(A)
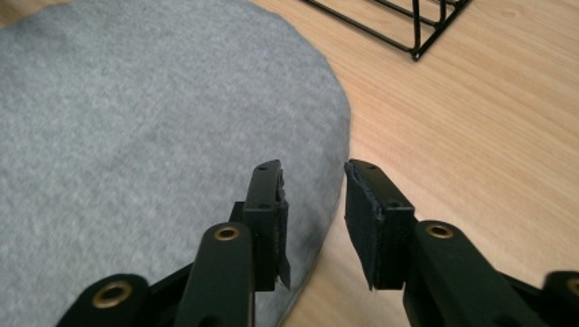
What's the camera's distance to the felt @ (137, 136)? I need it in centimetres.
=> around 15.9 cm
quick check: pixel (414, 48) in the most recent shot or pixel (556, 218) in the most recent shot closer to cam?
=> pixel (556, 218) in the most recent shot
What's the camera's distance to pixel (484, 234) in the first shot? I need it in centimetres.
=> around 13.3 cm
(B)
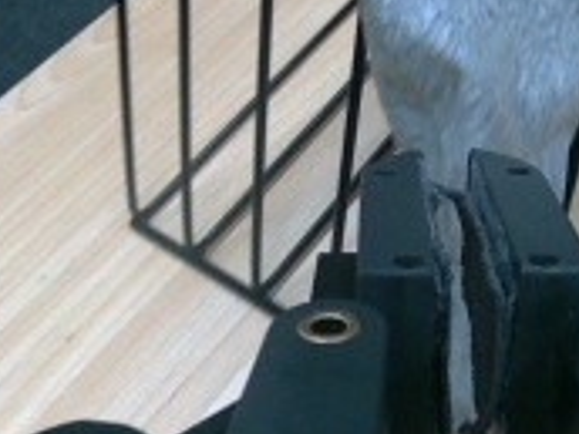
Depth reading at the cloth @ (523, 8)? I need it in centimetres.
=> around 15.6 cm
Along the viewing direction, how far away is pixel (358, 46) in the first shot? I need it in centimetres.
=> around 19.2 cm
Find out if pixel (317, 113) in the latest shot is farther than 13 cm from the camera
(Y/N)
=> Y
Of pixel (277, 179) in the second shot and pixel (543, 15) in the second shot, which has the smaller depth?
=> pixel (543, 15) in the second shot
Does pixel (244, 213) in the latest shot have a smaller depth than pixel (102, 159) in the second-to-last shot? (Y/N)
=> N
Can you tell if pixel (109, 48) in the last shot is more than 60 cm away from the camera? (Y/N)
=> N
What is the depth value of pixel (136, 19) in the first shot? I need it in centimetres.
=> around 20.4 cm
